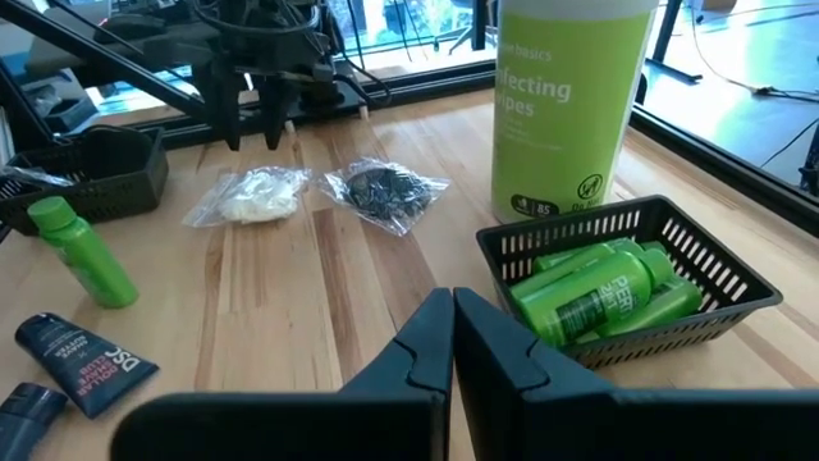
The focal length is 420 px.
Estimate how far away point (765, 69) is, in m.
2.65
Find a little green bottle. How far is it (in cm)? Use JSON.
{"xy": [67, 232], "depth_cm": 29.4}
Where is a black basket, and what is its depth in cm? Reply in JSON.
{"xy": [646, 219], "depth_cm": 32.3}
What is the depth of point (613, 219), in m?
0.32
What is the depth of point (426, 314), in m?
0.09
